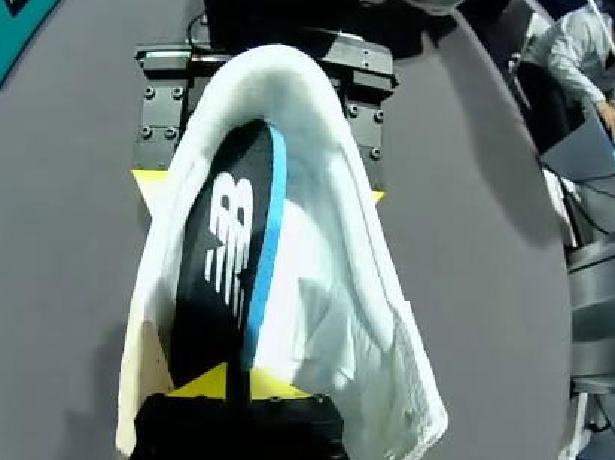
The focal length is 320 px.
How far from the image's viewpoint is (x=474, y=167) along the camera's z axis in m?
0.268

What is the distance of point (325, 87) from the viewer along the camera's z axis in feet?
0.319

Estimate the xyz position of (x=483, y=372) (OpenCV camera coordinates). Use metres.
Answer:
(0.146, 0.108, 0.205)

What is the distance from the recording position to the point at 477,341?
211mm

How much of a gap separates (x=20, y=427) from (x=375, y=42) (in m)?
0.460

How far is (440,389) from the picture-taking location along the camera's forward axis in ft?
0.627

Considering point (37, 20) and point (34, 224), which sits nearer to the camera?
point (34, 224)

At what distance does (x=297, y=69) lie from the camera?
0.294 feet

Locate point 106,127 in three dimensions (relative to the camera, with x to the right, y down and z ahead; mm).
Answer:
(-143, -79, 188)

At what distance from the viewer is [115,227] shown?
0.554ft

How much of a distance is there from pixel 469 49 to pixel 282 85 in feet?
1.399

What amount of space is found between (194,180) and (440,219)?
0.632 feet

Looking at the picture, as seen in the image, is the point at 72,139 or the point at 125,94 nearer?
the point at 72,139

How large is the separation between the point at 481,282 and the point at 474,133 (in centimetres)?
15.6

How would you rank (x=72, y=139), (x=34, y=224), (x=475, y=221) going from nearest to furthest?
(x=34, y=224) → (x=72, y=139) → (x=475, y=221)

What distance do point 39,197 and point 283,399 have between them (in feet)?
0.673

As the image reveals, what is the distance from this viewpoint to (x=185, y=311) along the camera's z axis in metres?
0.123

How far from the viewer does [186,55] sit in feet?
0.433

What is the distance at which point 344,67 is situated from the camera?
0.466 feet

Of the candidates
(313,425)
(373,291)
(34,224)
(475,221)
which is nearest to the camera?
(313,425)

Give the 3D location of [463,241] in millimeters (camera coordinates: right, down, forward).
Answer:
(129, 8, 235)

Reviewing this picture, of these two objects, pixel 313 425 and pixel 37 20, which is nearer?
pixel 313 425

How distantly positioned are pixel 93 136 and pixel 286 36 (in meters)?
0.155
